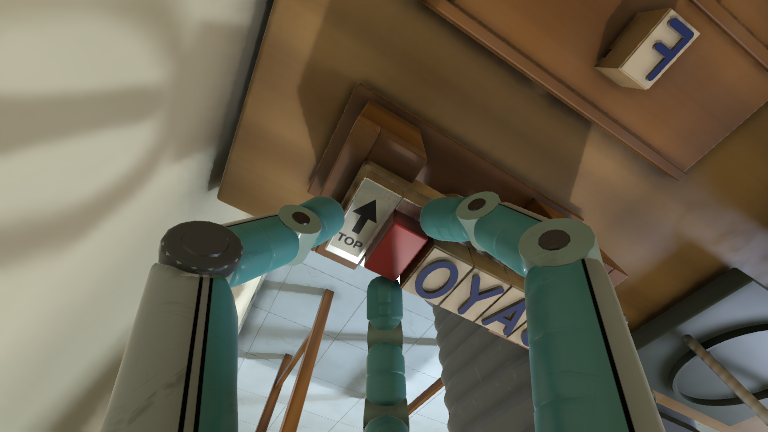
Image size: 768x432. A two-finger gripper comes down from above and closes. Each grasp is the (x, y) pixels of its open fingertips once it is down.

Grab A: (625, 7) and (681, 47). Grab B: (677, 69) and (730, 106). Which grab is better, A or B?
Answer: A

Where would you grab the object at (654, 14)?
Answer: [[595, 86], [678, 11]]

